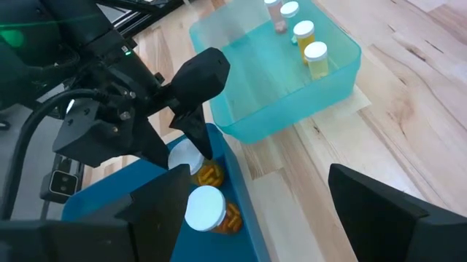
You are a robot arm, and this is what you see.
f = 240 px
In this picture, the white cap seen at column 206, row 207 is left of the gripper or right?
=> left
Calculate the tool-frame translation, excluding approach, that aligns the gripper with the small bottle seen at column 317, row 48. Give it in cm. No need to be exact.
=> right: 9 cm; up: 5 cm
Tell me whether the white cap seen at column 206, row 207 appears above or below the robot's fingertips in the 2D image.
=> below
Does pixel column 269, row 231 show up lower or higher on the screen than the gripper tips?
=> lower
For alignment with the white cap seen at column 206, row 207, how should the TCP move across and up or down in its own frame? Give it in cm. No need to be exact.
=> left: 4 cm; down: 10 cm
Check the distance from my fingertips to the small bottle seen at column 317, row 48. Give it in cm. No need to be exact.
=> 23 cm
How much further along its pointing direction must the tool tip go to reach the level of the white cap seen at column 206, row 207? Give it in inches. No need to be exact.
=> 4 in
